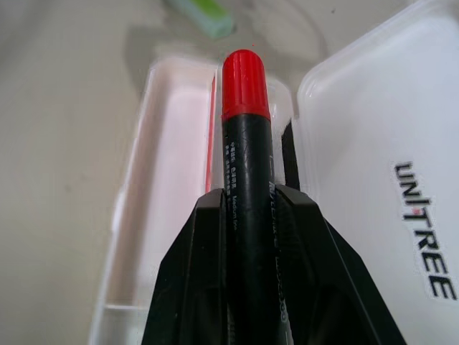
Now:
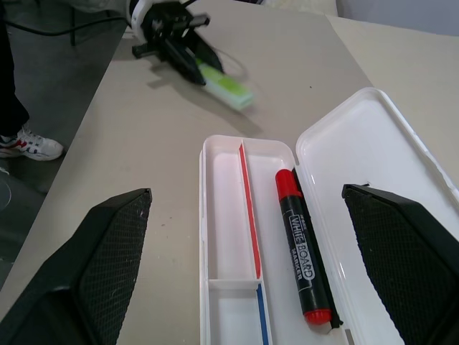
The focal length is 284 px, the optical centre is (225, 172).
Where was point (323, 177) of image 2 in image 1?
[332, 142]
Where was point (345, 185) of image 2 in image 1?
on the gripper
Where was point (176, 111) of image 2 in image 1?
[129, 17]
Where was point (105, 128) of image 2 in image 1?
[8, 25]
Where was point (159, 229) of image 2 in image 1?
[60, 196]
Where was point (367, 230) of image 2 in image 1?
on the gripper
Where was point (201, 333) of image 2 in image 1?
out of view
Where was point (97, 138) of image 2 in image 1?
out of view
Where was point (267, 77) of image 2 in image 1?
out of view
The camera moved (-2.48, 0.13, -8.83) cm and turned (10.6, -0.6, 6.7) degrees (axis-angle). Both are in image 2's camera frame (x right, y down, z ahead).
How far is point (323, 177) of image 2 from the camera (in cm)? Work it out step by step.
Same point in image 1: (332, 142)
Lens distortion: small
With the camera's turn undone = (332, 142) rotated by (-10.6, 0.6, -6.7) degrees = (334, 182)
Shift in x = 334 - 323 = 11 px
Pixels from centre = 334 - 225 = 109 px
Depth = (focal length * move right - pixels from centre * move ahead) / shift = (284 * (-2.48) - 109 * (-8.83)) / 11 = (-704.32 - (-962.47)) / 11 = 258.15 / 11 = 23.5 cm
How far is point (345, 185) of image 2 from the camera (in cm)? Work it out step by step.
Same point in image 1: it moves with the camera, so can't triangulate
Estimated depth ~ 10.5 cm
